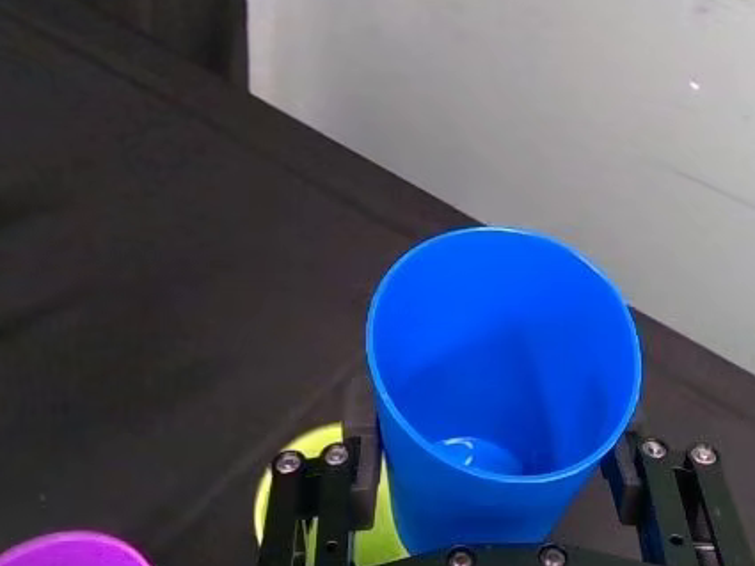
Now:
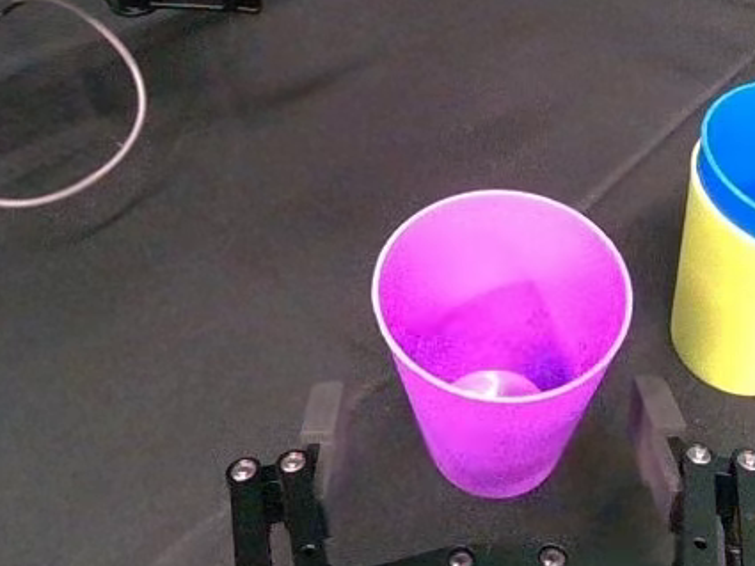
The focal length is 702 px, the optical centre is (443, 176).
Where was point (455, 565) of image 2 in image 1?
on the gripper
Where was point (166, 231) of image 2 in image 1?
out of view
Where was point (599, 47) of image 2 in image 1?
[295, 288]
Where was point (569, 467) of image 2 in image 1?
out of view
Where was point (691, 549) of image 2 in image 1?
on the gripper
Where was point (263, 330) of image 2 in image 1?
out of view
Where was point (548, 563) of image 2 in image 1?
on the gripper
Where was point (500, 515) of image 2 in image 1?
out of view
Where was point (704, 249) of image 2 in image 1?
out of view
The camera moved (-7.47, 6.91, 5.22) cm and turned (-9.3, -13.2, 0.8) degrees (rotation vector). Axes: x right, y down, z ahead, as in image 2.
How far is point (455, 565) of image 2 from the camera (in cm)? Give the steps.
In image 1: it moves with the camera, so can't triangulate
Depth ≈ 12.1 cm
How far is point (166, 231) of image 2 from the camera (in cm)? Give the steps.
In image 1: out of view, so can't triangulate
Depth ≈ 29.6 cm
